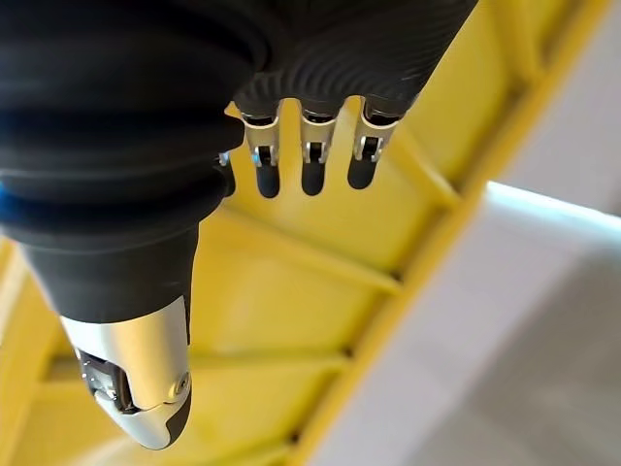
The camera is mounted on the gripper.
Find the real distance, not the image one, between the point at (277,72) and the point at (47,280). Roughly is fine. 6 centimetres
How much distance separates the camera from the point at (333,96)? Roughly is fine. 8 centimetres
Between the point at (200,179) and the point at (190,256), what's the distance? Roughly is fine. 2 centimetres
Let me know the depth of the point at (147,270). Roughly is fine. 6 centimetres
I need the actual distance from the point at (333,96) to the point at (122,274), not the on-screen one. Roughly is fine. 6 centimetres
